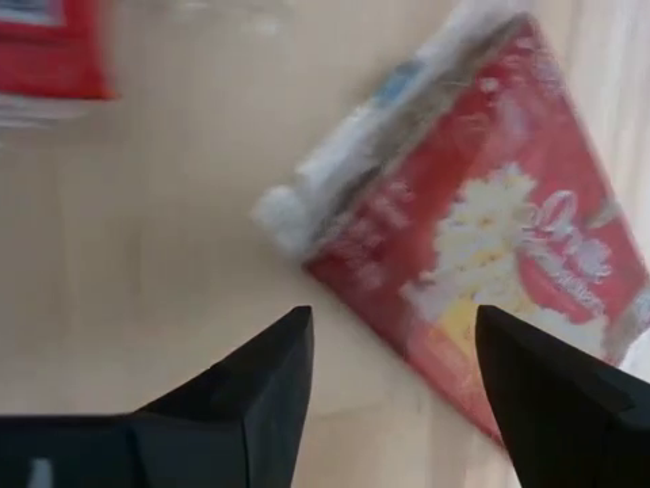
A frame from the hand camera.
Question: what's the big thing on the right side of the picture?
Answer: it's a red packet with a picture of pale yellow, popcorn-like food on it.

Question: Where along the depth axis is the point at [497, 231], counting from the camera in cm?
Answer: 13.9 centimeters

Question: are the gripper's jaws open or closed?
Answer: they're open, with a clear gap between them.

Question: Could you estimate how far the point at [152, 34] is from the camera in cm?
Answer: 10.4 centimeters

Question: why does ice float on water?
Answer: ice floats because it's less dense than liquid water.

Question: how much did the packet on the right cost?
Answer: i can't tell what it cost from the photo.

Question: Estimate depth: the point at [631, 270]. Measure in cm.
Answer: 18.3 centimeters

